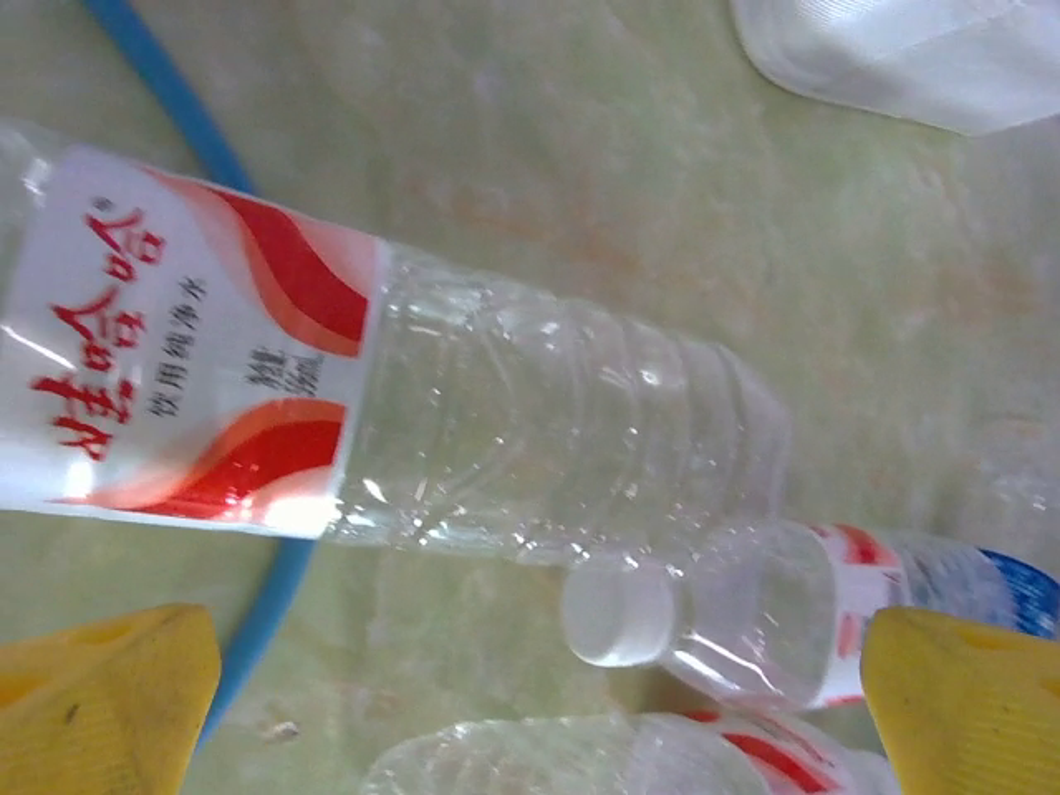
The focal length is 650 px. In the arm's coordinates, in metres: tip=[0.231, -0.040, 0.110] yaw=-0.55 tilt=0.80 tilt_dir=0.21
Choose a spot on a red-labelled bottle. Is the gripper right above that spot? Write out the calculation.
Red-labelled bottle: at (497, 433)
Where the gripper would land: (438, 558)
Gap right in the image ≈ 0.008 m
Gap up in the image ≈ 0.024 m
Image right, in the arm's axes = (cos(yaw), sin(yaw)) = (cos(-0.55), sin(-0.55)) = (0.853, -0.523)
Image up, in the arm's axes = (-sin(yaw), cos(yaw)) = (0.523, 0.853)
Move = gap right * image right + gap up * image up = 0.008 * (0.853, -0.523) + 0.024 * (0.523, 0.853) = (0.019, 0.016) m
New position = tip + move = (0.231, -0.040) + (0.019, 0.016) = (0.250, -0.024) m
Distance to move = sqrt(0.019^2 + 0.016^2) = 0.025 m
Lined up (within 0.02 m)? 0.025 >= 0.02, so no
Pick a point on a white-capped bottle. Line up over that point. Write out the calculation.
White-capped bottle: at (747, 615)
Where the gripper would land: (438, 558)
Gap right in the image ≈ 0.110 m
Gap up in the image ≈ -0.034 m
Image right, in the arm's axes = (cos(yaw), sin(yaw)) = (cos(-0.55), sin(-0.55)) = (0.853, -0.523)
Image up, in the arm's axes = (-sin(yaw), cos(yaw)) = (0.523, 0.853)
Move = gap right * image right + gap up * image up = 0.110 * (0.853, -0.523) + (-0.034) * (0.523, 0.853) = (0.076, -0.087) m
New position = tip + move = (0.231, -0.040) + (0.076, -0.087) = (0.307, -0.127) m
Distance to move = sqrt(0.076^2 + (-0.087)^2) = 0.116 m
Already lined up (within 0.02 m)? 0.116 >= 0.02, so no
